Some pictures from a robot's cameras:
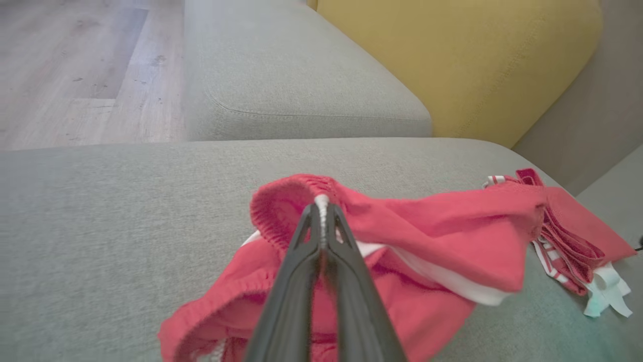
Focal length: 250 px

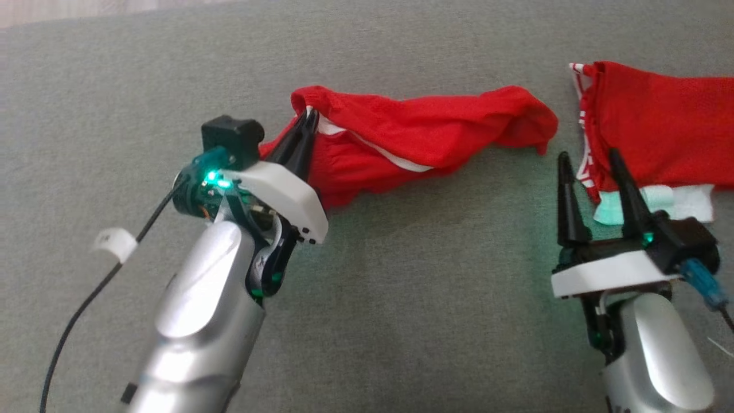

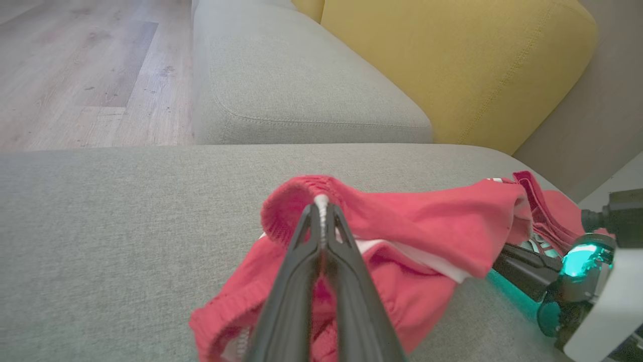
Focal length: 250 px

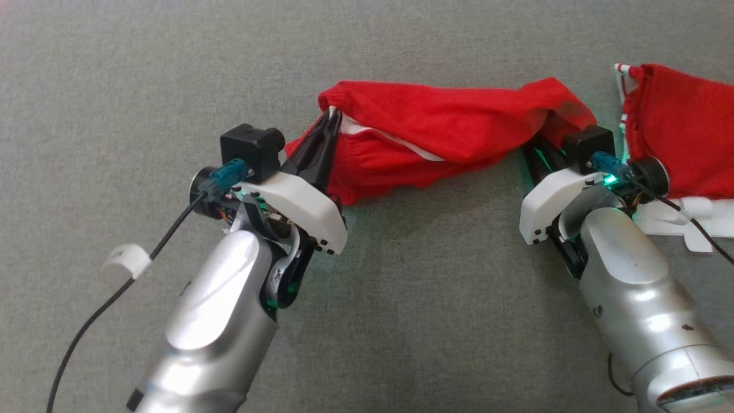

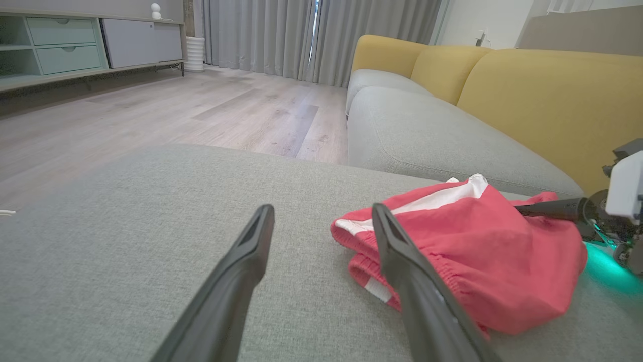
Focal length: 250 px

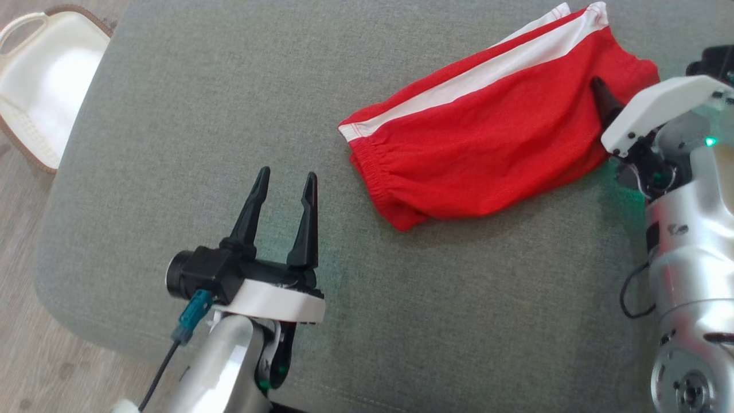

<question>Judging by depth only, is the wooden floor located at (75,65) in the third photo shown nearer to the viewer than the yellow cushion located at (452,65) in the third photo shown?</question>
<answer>no</answer>
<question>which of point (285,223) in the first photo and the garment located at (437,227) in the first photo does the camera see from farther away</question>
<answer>Out of point (285,223) in the first photo and the garment located at (437,227) in the first photo, the one further from the camera is the garment located at (437,227) in the first photo.</answer>
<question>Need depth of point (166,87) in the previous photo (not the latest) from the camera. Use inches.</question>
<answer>The picture puts point (166,87) in the previous photo (not the latest) at a depth of 79.2 inches.</answer>
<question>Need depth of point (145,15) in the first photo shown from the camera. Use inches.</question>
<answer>The range from the camera to point (145,15) in the first photo shown is 57.9 inches.</answer>
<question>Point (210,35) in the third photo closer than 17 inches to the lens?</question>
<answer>no</answer>
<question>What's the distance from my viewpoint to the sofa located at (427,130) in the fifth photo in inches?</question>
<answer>Seen from the camera, the sofa located at (427,130) in the fifth photo lies at a depth of 26.9 inches.</answer>
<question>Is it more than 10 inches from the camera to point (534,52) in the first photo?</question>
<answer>yes</answer>
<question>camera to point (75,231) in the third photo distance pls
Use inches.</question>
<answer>The z-distance from the camera to point (75,231) in the third photo is 6.7 inches.</answer>
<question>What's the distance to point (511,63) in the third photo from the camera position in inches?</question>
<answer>Seen from the camera, point (511,63) in the third photo lies at a depth of 20.6 inches.</answer>
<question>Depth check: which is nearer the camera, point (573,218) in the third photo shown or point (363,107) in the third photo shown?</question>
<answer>Weighing point (573,218) in the third photo shown against point (363,107) in the third photo shown for camera distance, the nearer is point (573,218) in the third photo shown.</answer>
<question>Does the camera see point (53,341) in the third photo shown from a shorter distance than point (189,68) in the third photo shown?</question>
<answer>yes</answer>
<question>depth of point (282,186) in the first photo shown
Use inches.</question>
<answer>Seen from the camera, point (282,186) in the first photo shown lies at a depth of 4.5 inches.</answer>
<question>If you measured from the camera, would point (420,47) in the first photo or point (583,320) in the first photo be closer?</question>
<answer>Between point (420,47) in the first photo and point (583,320) in the first photo, the one closer to the camera is point (583,320) in the first photo.</answer>
